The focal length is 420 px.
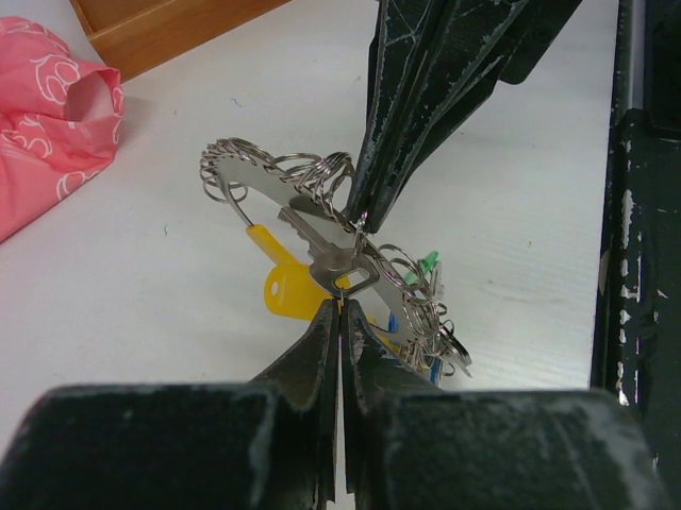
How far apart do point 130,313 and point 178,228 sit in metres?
0.07

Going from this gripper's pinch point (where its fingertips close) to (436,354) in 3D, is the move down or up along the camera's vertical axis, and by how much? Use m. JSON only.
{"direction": "down", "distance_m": 0.025}

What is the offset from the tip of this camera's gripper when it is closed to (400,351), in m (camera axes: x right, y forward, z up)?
(0.026, 0.033, -0.023)

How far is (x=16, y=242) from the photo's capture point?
330mm

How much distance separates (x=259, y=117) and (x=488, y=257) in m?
0.23

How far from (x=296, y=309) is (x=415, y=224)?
151 millimetres

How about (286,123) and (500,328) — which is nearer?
(500,328)

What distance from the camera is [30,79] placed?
1.067 feet

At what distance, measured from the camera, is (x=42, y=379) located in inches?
10.87

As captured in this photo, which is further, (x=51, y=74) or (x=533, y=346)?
(x=51, y=74)

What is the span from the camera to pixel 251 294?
0.29 meters

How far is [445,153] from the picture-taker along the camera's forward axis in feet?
1.05

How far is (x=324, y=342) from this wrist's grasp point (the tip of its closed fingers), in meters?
0.05

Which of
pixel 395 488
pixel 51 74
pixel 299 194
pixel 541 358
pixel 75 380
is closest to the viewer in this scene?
pixel 395 488

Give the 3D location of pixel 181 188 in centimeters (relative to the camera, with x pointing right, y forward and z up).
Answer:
(-13.4, 33.5, 5.3)

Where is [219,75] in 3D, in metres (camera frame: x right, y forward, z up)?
(-0.121, 0.391, 0.169)

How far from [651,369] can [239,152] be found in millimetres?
251

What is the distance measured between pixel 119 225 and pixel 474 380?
0.28m

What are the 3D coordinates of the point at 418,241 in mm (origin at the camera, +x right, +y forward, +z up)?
(50, 288, 9)

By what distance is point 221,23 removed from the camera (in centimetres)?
41.1

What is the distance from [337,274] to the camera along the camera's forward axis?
0.15 m

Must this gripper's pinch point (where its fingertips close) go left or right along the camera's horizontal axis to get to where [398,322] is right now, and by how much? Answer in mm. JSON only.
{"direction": "right", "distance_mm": 24}

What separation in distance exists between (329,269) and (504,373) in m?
0.15

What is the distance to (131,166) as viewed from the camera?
0.35m

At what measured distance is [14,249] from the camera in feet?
1.08

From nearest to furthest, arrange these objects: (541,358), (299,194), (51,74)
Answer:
(299,194), (541,358), (51,74)

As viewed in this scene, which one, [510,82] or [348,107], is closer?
[510,82]
